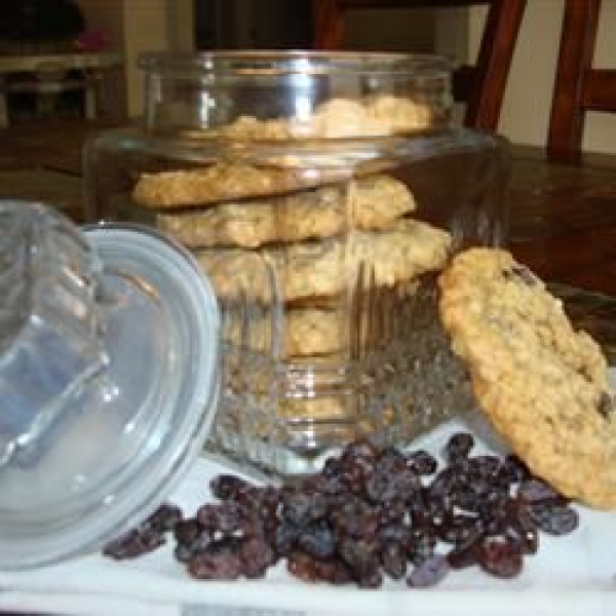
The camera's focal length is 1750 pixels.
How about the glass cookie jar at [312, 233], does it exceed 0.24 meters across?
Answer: No
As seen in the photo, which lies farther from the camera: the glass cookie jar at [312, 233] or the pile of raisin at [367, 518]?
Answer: The glass cookie jar
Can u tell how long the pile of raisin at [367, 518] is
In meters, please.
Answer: 0.12 meters
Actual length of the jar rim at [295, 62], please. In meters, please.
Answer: 0.11 meters
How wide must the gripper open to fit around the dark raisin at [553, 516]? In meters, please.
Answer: 0.01 meters
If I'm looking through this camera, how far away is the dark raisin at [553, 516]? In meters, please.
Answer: 0.48 meters
